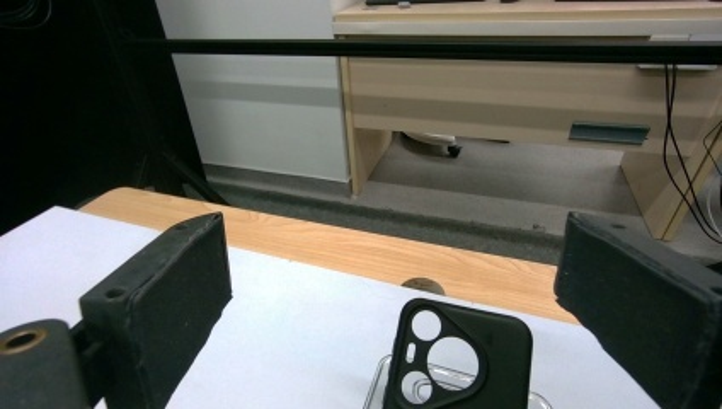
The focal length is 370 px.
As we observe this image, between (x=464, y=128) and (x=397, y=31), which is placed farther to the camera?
(x=464, y=128)

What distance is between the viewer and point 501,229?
1.436 m

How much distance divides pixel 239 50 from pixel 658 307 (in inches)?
48.11

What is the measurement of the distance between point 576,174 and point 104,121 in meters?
2.020

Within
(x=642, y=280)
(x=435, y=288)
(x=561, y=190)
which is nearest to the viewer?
(x=642, y=280)

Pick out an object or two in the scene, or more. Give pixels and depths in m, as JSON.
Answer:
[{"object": "phone case", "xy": [460, 362], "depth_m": 0.213}]

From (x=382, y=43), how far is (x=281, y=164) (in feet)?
2.936

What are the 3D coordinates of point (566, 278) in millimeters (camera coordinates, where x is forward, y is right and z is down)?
(92, 51, 19)

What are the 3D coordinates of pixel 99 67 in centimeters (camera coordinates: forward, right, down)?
(134.3, -95.3, -50.0)

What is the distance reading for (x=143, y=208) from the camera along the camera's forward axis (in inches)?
22.26

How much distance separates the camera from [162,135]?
1.486 m

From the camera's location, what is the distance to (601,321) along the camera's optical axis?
80mm

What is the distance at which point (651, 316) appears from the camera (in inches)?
2.63

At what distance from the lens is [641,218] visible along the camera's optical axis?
1435 mm

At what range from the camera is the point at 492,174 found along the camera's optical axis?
5.804 ft

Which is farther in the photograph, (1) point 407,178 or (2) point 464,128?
(1) point 407,178

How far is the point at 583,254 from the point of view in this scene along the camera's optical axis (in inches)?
3.34

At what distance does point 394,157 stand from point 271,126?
0.677 m
